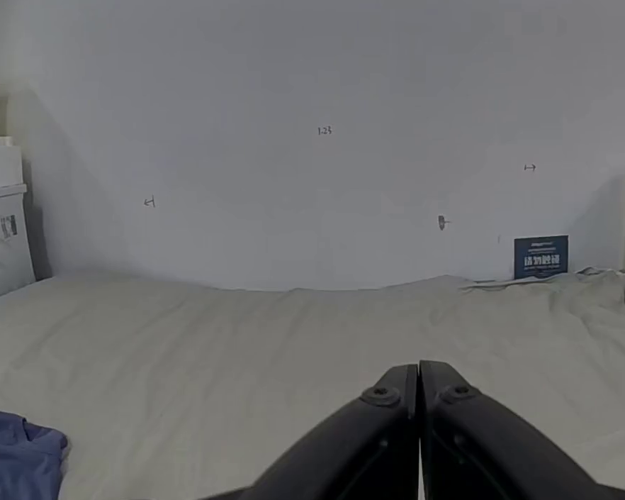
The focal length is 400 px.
**The spot at (112,260) is less than 100 cm from camera, true? Write 1 for yes and 0 for no.**
0

**Which is further off, the spot at (615,299) or the spot at (285,259)?**
The spot at (285,259).

**Depth of the spot at (280,91) from the viewer?**
117.1 cm.

**Taking depth into account, what's the distance between the spot at (280,91) and the spot at (303,110)?**
9.7 cm.

**How far into the scene is the spot at (598,401), counting from the camera?**
47.5 cm.

**From where the camera stands, is the spot at (303,110) or the spot at (125,145) closer?**
The spot at (303,110).

**How far is the spot at (112,260) to the spot at (615,299)?**
164.6 cm.

